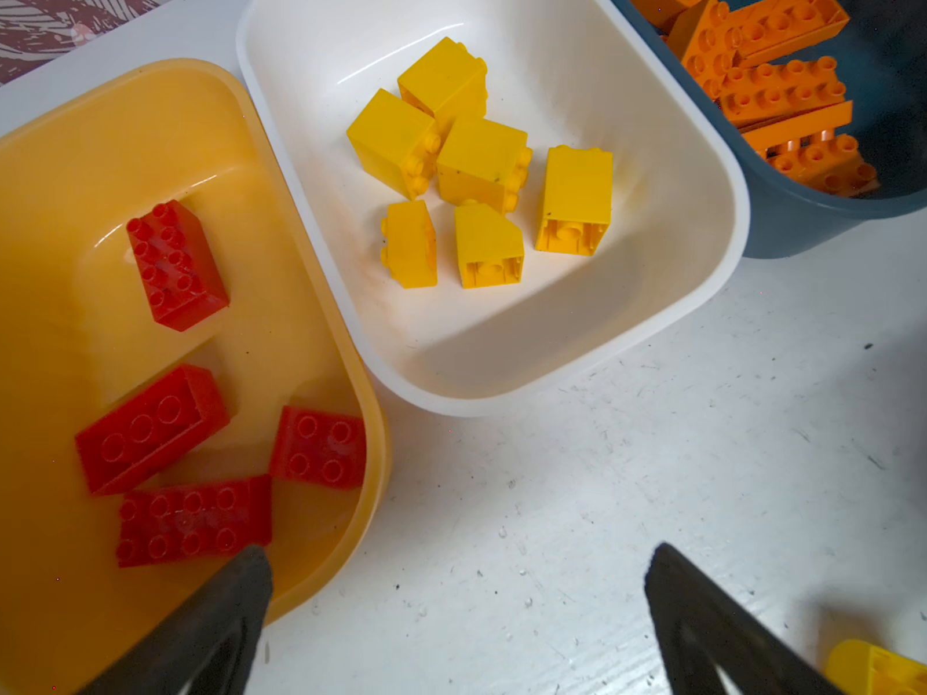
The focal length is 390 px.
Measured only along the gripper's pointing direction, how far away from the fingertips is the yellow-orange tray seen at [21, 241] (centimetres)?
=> Around 15.1 centimetres to go.
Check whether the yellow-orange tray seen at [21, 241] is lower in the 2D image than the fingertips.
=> No.
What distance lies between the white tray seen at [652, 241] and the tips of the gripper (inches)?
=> Approximately 6.9 inches.
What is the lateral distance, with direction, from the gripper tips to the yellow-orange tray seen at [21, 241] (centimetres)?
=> It comes to 23.7 centimetres left.
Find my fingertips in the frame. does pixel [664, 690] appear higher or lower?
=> In the frame, pixel [664, 690] appears lower than the fingertips.
